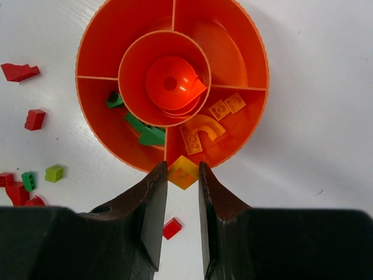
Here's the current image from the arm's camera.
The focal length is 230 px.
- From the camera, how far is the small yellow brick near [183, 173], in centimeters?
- roughly 15 centimeters
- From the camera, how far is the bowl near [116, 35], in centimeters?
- roughly 20 centimeters
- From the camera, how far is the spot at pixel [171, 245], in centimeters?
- roughly 30 centimeters
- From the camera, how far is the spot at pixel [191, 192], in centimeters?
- roughly 29 centimeters
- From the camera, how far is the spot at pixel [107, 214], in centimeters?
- roughly 7 centimeters
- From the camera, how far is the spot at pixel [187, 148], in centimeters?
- roughly 24 centimeters
